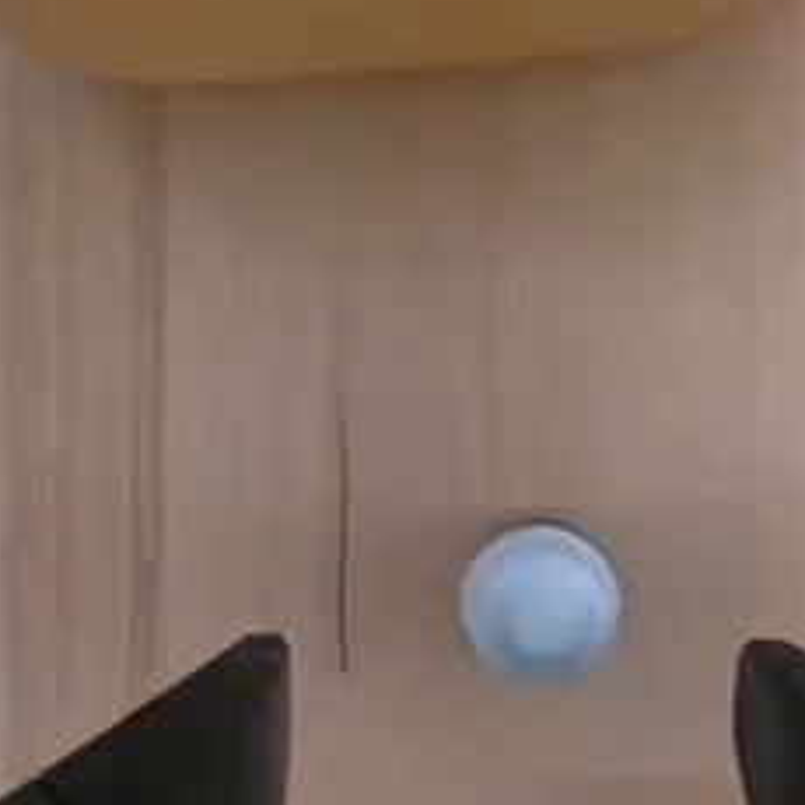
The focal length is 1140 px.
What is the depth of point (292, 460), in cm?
16.0
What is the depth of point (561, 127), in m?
0.155
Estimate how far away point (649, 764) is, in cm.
15.6
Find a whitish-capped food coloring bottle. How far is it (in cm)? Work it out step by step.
Position in the image: (540, 600)
Edge pixels: (460, 602), (621, 602)
Size in the image = 621 - 460 = 161 px
Physical size ≈ 1.8 cm
Depth = focal length · physical size / size in the image = 1140 · 1.8 / 161 = 12.7 cm
